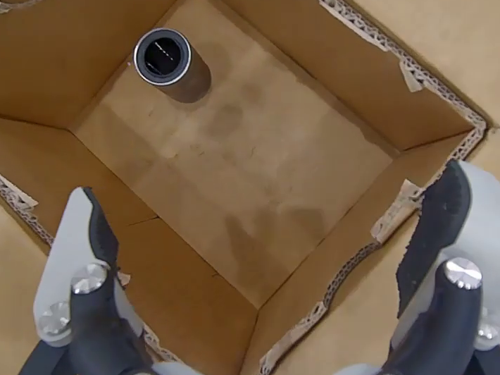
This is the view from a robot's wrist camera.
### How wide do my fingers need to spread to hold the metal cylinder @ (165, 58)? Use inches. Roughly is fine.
2 in

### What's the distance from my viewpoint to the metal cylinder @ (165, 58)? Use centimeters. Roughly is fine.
32 cm

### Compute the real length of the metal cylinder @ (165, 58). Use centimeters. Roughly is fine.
8 cm

